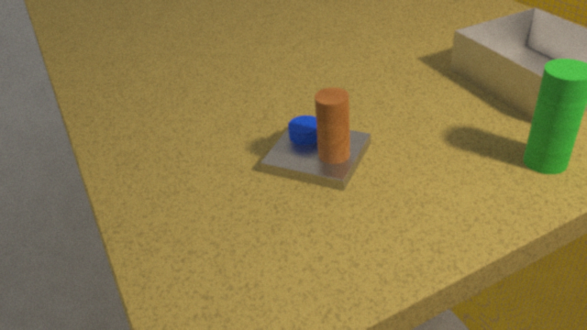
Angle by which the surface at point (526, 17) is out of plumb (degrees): 0
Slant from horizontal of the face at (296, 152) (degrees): 0
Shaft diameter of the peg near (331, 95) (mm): 26
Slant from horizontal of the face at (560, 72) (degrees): 1
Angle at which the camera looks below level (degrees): 37
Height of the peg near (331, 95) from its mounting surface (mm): 54
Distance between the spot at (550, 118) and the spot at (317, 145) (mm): 170
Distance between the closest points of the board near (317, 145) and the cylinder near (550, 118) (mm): 121
